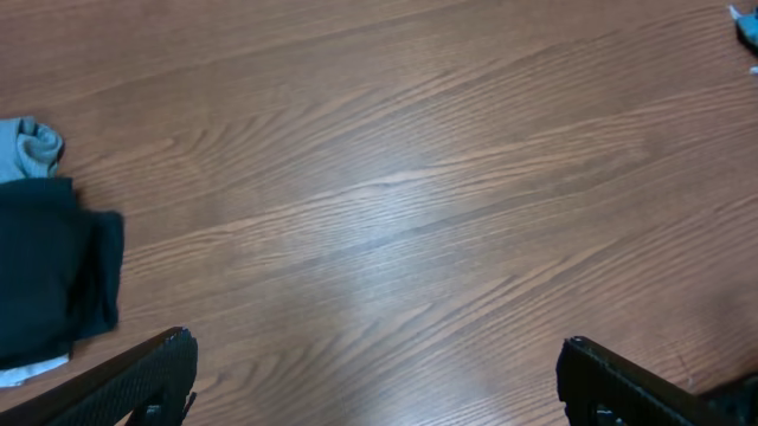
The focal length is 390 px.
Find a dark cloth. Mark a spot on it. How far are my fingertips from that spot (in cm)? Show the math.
Where the fingertips would meet: pixel (376, 349), depth ≈ 9.5 cm
Dark cloth: pixel (62, 240), depth ≈ 35.2 cm
Forward = object depth - fingertip depth = 35.2 - 9.5 = 25.7 cm
Right of the fingertips ≈ -29.3 cm
Down from the fingertips ≈ -0.9 cm
Total distance = √(forward² + right² + down²) = √(25.7² + (-29.3)² + (-0.9)²) = 39.0 cm
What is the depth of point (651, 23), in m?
0.57
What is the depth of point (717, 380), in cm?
47.2
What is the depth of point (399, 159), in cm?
48.9
